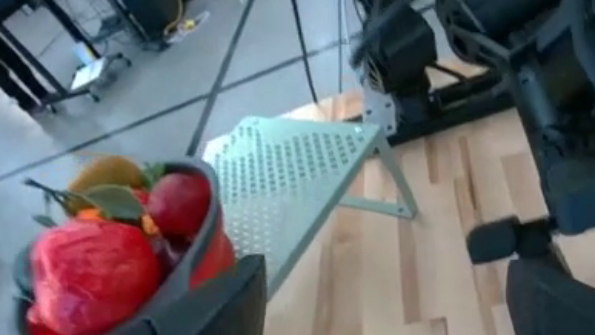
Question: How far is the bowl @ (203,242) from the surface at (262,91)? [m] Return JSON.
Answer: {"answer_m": 2.720}

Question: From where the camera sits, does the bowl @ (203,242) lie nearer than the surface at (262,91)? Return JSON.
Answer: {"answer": true}

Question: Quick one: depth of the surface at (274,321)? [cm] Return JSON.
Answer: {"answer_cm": 56.5}

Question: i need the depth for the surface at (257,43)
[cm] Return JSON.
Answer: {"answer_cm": 360.3}

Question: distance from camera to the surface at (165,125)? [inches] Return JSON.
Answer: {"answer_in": 130.3}

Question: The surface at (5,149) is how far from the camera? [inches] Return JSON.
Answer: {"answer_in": 174.3}

